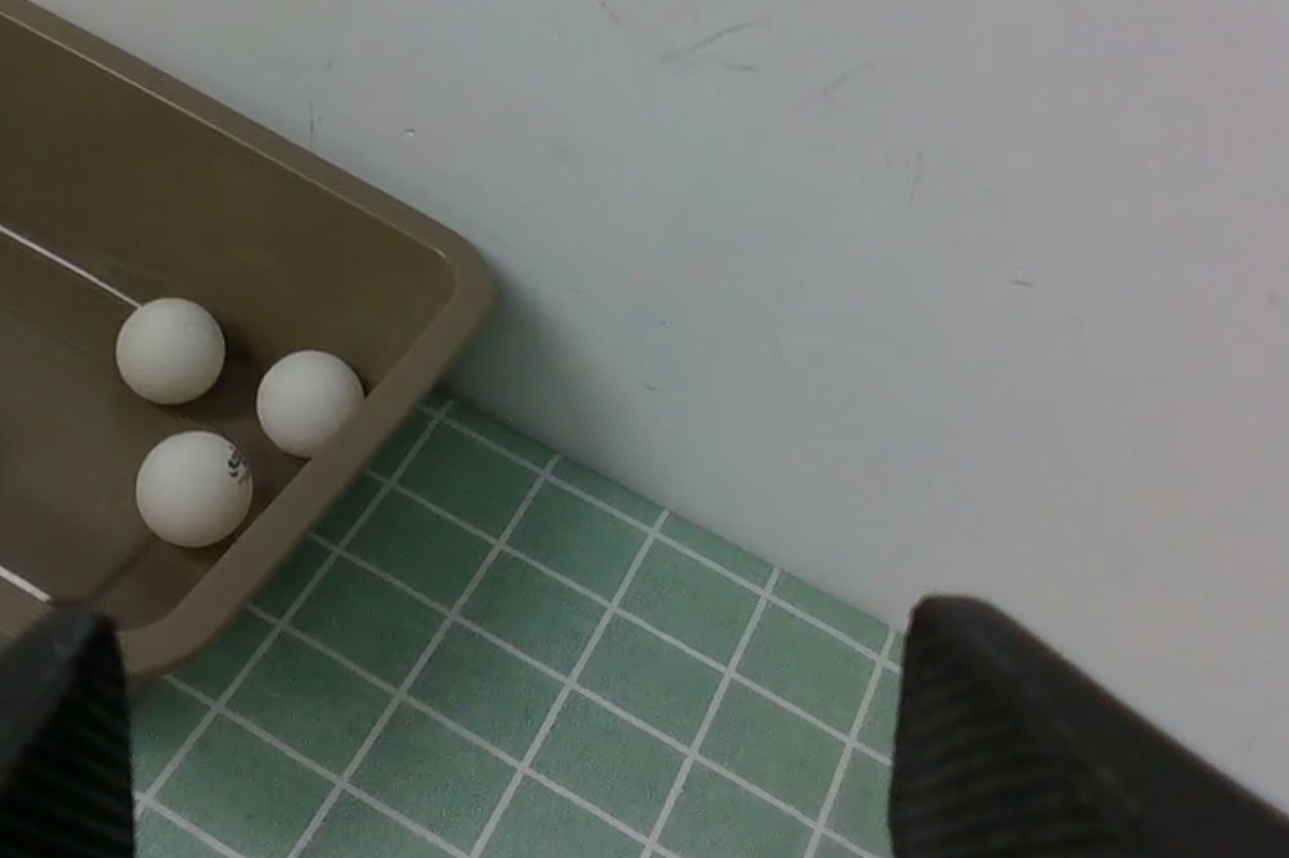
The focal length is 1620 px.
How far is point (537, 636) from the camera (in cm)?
58.1
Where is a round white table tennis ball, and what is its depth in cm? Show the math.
Location: (192, 481)
Endpoints: (137, 489), (252, 489)
Apparent size = 252 - 137 = 115 px
Real size ≈ 3.9 cm
Distance from the camera = focal length * real size / apparent size = 1620 * 3.9 / 115 = 54.9 cm
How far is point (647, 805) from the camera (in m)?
0.54
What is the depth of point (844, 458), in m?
0.59
